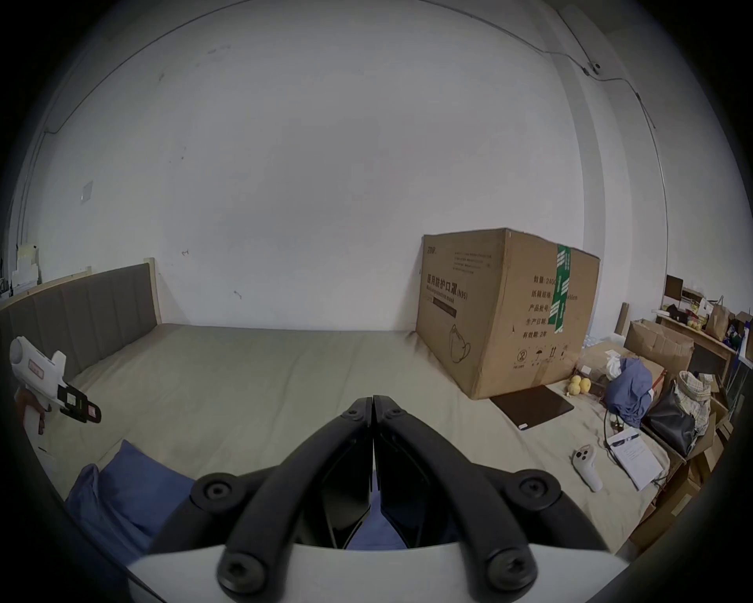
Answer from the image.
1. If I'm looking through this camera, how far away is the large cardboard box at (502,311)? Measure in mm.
It's about 525 mm away.
